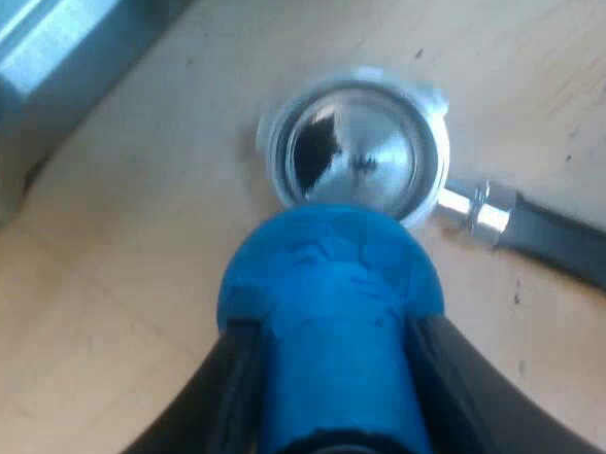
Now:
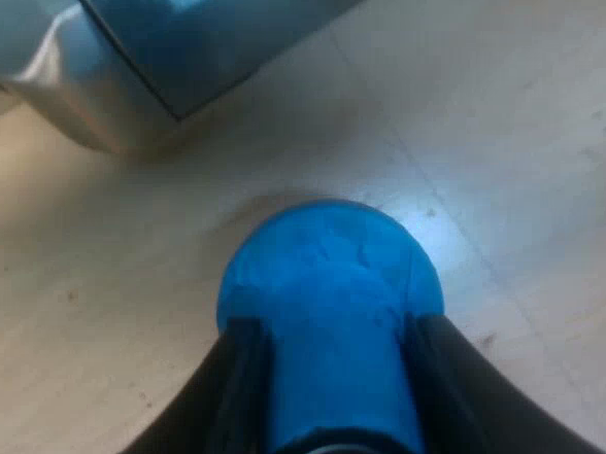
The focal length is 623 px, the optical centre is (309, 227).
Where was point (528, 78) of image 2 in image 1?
[174, 205]
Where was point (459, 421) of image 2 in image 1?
on the gripper
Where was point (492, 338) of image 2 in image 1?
hidden
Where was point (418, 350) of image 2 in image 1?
on the gripper
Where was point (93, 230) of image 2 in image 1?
out of view
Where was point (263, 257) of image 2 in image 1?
moved
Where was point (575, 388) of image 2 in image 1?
hidden
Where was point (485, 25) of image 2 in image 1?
[132, 178]
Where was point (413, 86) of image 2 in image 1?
[92, 236]
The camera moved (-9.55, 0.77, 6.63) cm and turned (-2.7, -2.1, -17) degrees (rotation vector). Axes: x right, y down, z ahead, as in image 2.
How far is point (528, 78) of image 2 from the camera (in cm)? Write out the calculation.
In image 1: (174, 205)
Lens distortion: small
Without the rotation = (174, 205) rotated by (2.7, 2.1, 17) degrees = (213, 141)
Parallax in x = 213 - 528 = -315 px
Pixels from centre = 213 - 309 = -96 px
Depth = (focal length * move right - pixels from centre * move ahead) / parallax = (623 * (-9.55) - (-96) * 6.63) / (-315) = (-5949.65 - (-636.48)) / (-315) = -5313.17 / (-315) = 16.9 cm
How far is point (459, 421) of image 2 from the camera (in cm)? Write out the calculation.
In image 1: it moves with the camera, so can't triangulate
Estimated depth: about 8.9 cm
